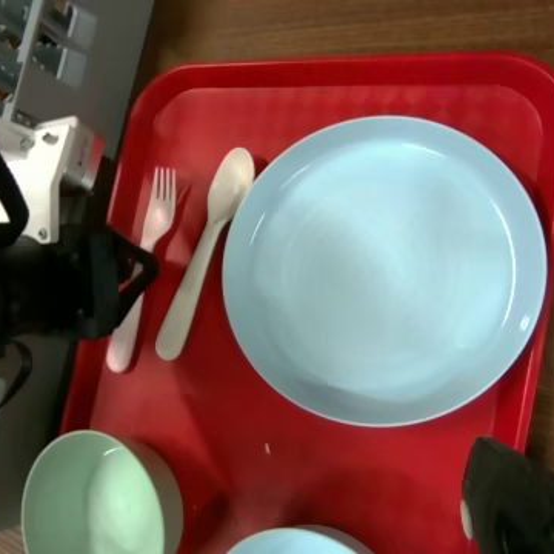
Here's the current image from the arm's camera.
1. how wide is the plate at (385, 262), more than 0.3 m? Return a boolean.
False
